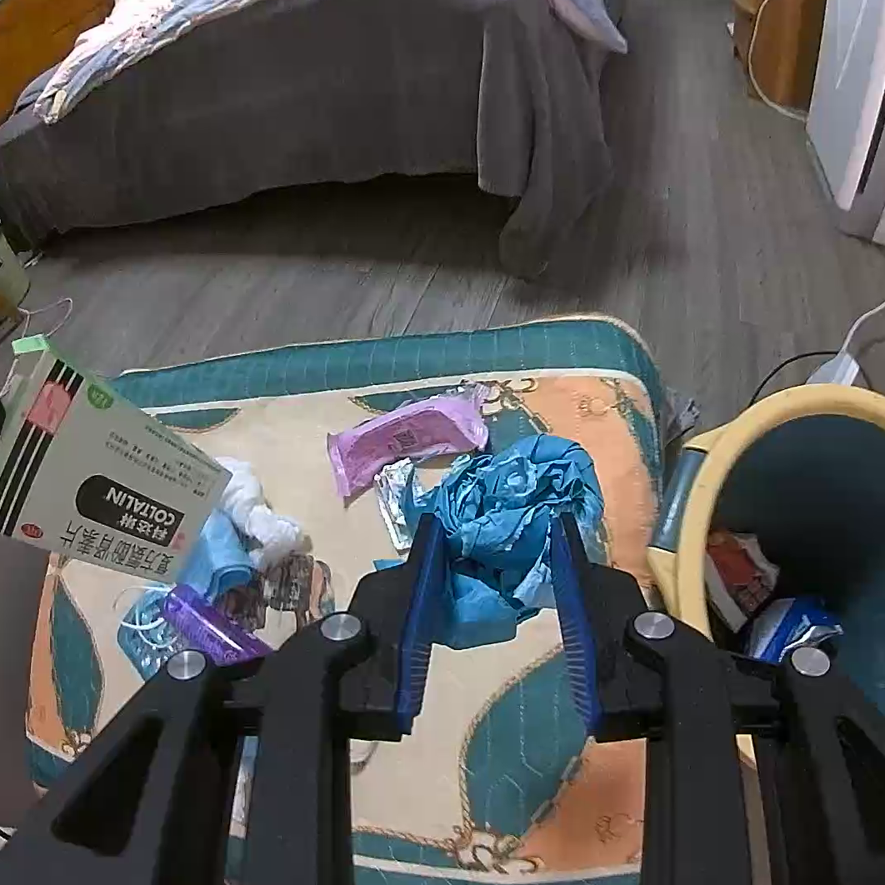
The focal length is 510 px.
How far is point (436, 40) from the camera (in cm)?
54.2
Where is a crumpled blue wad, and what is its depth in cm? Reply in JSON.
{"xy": [513, 488], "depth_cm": 12.6}
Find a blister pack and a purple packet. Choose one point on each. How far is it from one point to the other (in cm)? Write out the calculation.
Blister pack: pixel (394, 497), depth ≈ 32.6 cm
Purple packet: pixel (405, 442), depth ≈ 34.0 cm
Gap across the image ≈ 3.5 cm
Depth gap = 34.0 - 32.6 = 1.4 cm
Distance = √(gap across the image² + depth gap²) = √(3.5² + 1.4²) = 3.8 cm
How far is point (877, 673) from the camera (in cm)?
28.8
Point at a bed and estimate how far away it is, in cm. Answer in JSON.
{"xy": [338, 55], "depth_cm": 59.2}
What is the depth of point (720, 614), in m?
0.41
